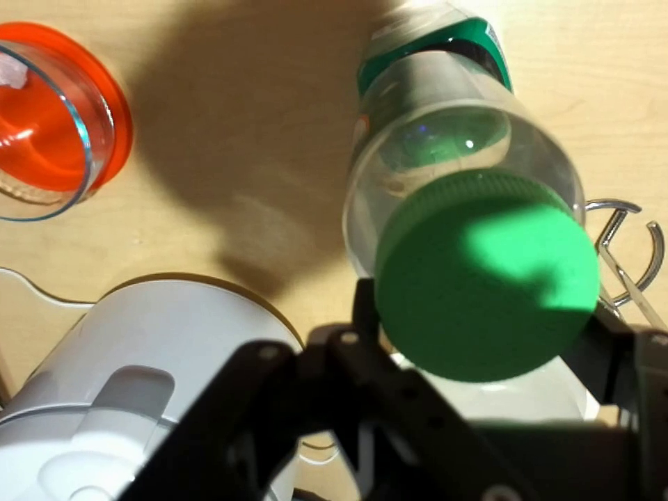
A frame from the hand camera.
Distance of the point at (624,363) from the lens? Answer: 10.0 cm
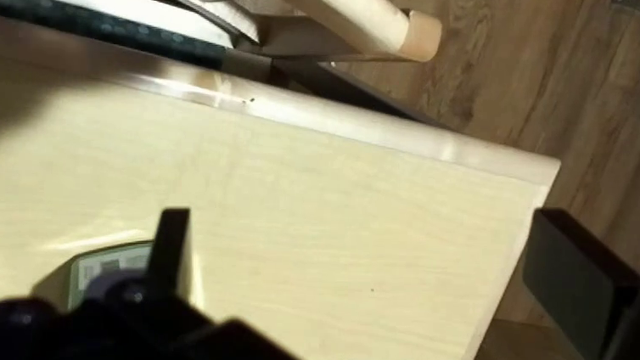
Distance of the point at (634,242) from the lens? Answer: 185.1 cm
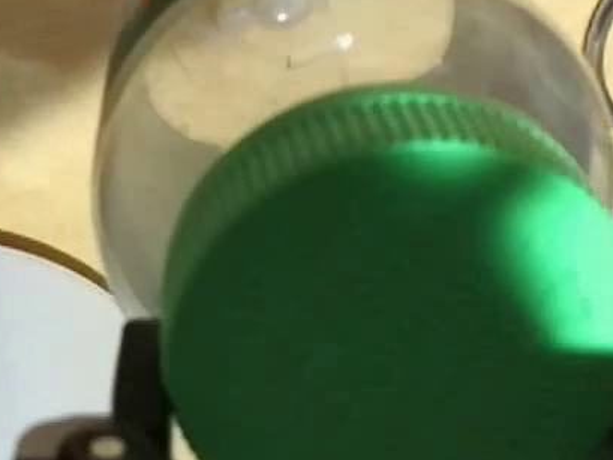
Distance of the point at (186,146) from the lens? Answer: 15.3 cm
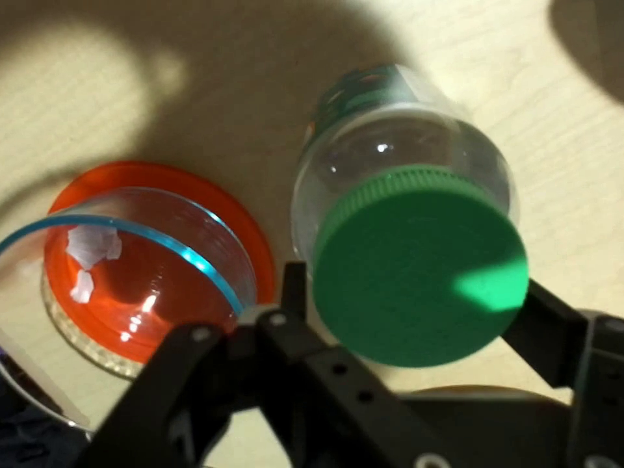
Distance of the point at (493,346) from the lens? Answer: 33.6 cm
